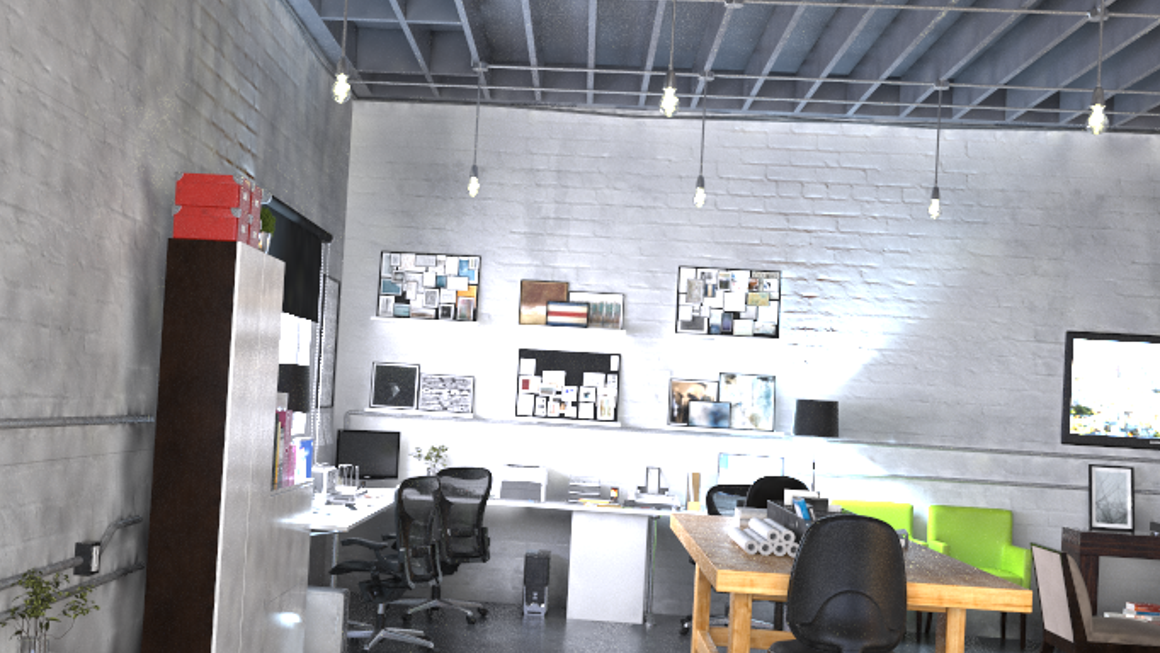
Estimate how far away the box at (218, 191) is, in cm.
597.9
